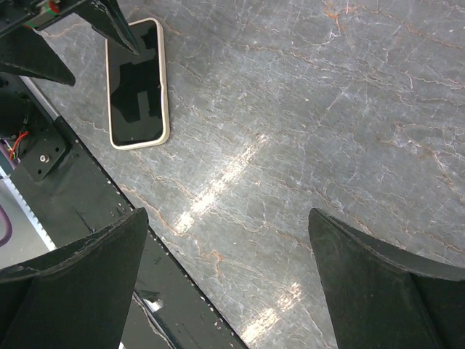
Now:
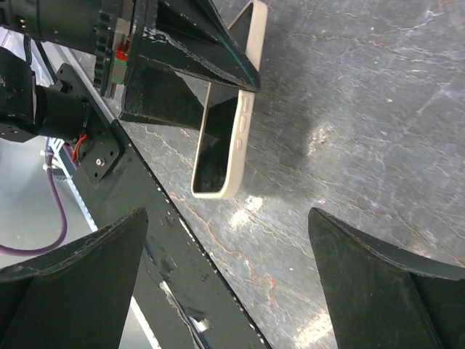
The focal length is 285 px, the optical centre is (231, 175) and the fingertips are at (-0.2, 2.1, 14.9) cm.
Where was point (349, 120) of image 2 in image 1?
[277, 115]
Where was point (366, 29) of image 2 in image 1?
[288, 43]
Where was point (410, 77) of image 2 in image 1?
[321, 82]
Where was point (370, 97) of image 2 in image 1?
[292, 97]
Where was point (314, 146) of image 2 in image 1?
[250, 137]
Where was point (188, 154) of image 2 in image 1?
[138, 148]
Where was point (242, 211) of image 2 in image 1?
[190, 196]
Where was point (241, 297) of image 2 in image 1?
[192, 273]
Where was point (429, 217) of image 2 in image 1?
[338, 189]
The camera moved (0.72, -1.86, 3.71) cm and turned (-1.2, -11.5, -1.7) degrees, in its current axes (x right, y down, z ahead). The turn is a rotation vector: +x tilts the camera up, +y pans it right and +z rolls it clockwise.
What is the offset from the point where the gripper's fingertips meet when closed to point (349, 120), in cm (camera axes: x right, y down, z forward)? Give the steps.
Same point in image 1: (277, 115)
Lens distortion: small
Without the rotation = (277, 115) rotated by (1.2, 11.5, 1.7) degrees = (341, 108)
Disparity in y = 108 − 120 = -12 px
Pixels from centre = 108 − 175 = -67 px
Depth = (focal length × move down − pixels from centre × move ahead) / disparity = (285 × (-1.86) − (-67) × 3.71) / (-12) = (-530.1 − (-248.57)) / (-12) = -281.53 / (-12) = 23.5 cm
Right of the camera = (x − centre x) × depth / focal length = (349 − 231) × 23.5 / 285 = 9.7 cm
Down from the camera = (y − centre y) × depth / focal length = (120 − 175) × 23.5 / 285 = -4.5 cm
Offset = (right, down, depth) − fingertips = (9.7, -4.5, 23.5) − (-0.2, 2.1, 14.9) = (9.9, -6.6, 8.6) cm
Would closing now pinch that exact spot? no
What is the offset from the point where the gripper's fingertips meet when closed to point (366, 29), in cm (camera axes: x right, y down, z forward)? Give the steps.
Same point in image 1: (288, 43)
Lens distortion: small, but the point shifts too little to triangulate reliably
Depth ≈ 23.4 cm
Right of the camera ≈ 11.3 cm
Down from the camera ≈ -12.1 cm
Offset = (right, down, depth) − fingertips = (11.3, -12.1, 23.4) − (-0.2, 2.1, 14.9) = (11.5, -14.2, 8.5) cm
Would closing now pinch that exact spot? no
